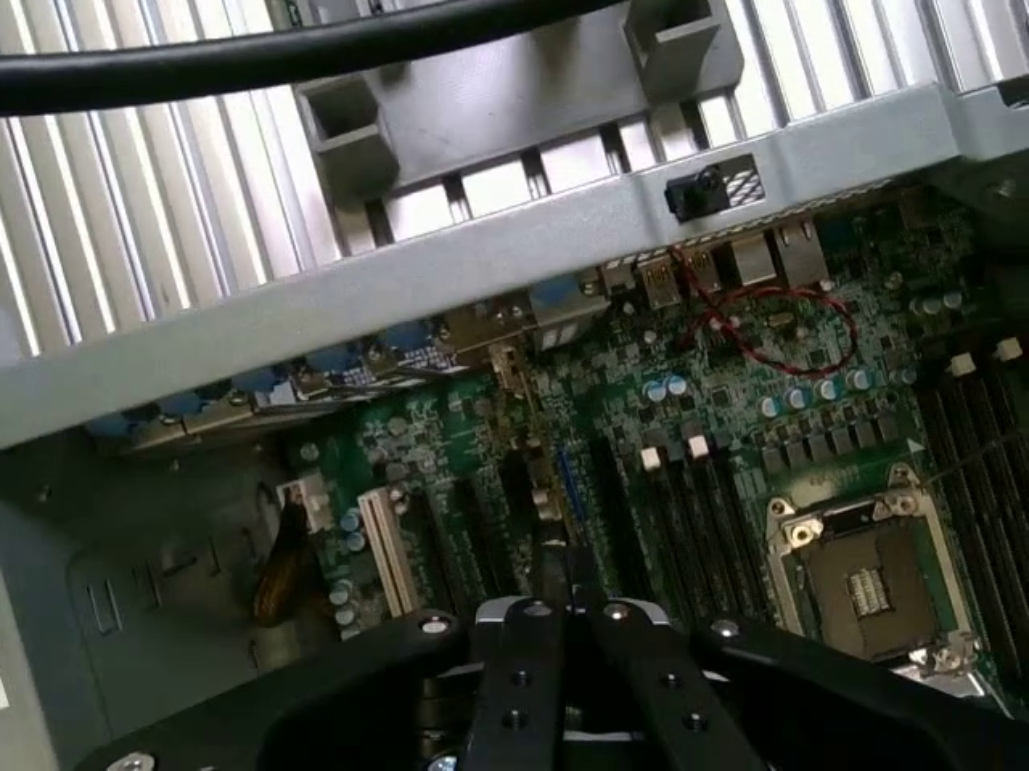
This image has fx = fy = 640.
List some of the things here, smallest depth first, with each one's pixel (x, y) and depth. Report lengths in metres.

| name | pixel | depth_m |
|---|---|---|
| dark brown object | [290, 579] | 0.222 |
| red wire | [714, 307] | 0.272 |
| green motherboard | [772, 456] | 0.274 |

